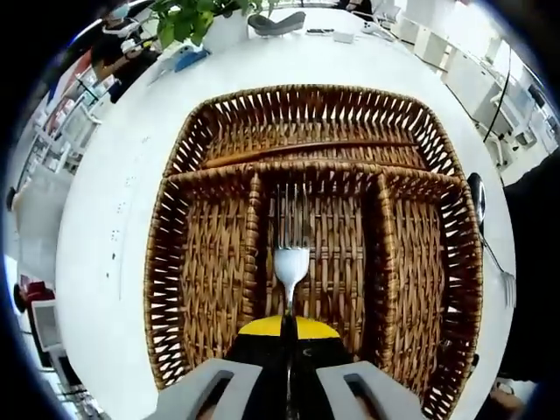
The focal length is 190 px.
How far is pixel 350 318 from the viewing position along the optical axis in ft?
0.406

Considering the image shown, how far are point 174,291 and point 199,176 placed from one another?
101mm

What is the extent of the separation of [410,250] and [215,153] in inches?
8.35

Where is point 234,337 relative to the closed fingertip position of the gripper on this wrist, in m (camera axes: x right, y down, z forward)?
(-0.044, 0.040, 0.004)

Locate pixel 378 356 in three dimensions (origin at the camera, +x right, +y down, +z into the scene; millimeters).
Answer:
(56, 83, 87)

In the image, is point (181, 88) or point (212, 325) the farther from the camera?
point (181, 88)

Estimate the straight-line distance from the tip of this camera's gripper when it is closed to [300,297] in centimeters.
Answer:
1.3

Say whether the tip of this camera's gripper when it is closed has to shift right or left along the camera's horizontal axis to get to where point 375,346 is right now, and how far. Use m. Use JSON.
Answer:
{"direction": "right", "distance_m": 0.060}

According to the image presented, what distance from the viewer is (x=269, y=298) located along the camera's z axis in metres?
0.132

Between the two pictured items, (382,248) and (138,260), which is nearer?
(382,248)

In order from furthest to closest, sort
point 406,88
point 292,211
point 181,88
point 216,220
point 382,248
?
point 181,88 → point 406,88 → point 216,220 → point 292,211 → point 382,248

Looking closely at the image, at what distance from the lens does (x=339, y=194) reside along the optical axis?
144 mm

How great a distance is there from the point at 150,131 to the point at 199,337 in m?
0.339

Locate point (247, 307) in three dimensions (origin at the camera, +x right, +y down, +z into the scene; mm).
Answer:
(-25, 46, 96)

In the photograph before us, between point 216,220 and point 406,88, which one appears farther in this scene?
point 406,88

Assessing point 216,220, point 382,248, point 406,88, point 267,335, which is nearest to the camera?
point 267,335

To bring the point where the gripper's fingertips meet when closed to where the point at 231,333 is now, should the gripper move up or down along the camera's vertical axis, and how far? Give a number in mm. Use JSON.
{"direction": "down", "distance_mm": 37}

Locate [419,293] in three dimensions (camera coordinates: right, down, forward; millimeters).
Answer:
(111, 57, 123)

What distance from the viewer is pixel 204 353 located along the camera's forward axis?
0.405 feet

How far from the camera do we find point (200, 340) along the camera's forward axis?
0.416 ft

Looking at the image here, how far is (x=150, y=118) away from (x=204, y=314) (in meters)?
0.379

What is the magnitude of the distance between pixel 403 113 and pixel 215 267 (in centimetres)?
24.2

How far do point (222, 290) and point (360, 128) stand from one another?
207 mm

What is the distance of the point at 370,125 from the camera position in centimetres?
16.8

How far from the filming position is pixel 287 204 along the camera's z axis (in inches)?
5.14

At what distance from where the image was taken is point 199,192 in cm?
14.2

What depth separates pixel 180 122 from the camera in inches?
8.62
